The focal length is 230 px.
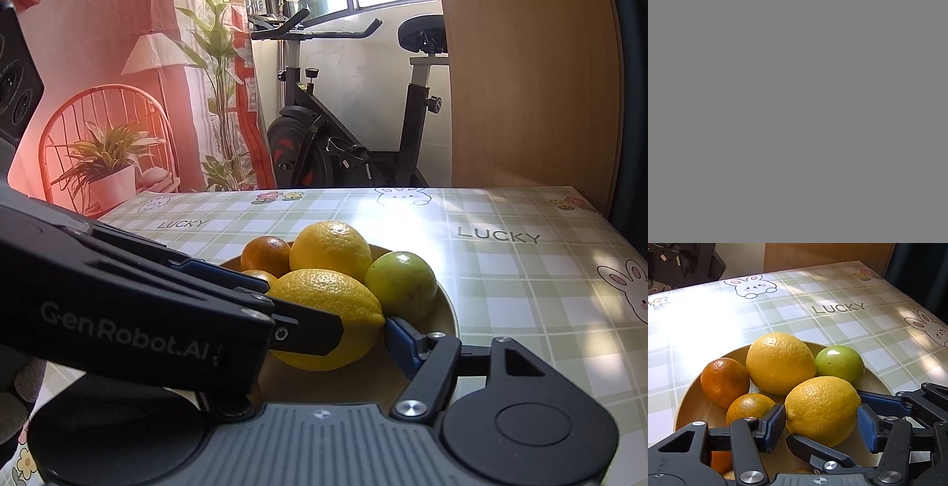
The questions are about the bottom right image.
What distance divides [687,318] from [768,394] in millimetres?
176

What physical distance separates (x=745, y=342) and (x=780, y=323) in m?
0.058

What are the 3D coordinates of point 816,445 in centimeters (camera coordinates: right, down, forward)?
(0.9, 4.4, 12.1)

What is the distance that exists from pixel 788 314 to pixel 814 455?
0.233 meters

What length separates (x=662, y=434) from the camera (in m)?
0.180

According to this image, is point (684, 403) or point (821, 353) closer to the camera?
point (684, 403)

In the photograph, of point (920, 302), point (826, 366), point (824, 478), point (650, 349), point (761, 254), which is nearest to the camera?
point (824, 478)

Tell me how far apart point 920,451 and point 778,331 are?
0.234 meters

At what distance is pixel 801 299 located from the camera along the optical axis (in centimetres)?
35.3

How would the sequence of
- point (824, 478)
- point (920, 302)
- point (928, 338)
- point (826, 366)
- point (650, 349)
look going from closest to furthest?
point (824, 478) → point (826, 366) → point (650, 349) → point (928, 338) → point (920, 302)

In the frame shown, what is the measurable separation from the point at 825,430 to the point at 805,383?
0.117 ft

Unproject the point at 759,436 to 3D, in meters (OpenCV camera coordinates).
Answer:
(-0.017, 0.032, 0.100)

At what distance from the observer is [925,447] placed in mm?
87

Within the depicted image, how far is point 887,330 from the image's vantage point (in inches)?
12.72

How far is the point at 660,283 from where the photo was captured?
100.9 centimetres

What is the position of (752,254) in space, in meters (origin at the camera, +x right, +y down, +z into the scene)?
(-0.265, -0.604, 1.179)

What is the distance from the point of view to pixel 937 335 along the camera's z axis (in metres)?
0.333

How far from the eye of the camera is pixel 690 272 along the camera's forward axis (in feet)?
2.832

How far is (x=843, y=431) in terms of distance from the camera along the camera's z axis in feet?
0.474

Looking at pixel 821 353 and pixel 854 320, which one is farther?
pixel 854 320

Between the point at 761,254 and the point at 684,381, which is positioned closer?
the point at 684,381

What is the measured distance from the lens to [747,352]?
227 millimetres

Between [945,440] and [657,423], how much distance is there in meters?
0.220
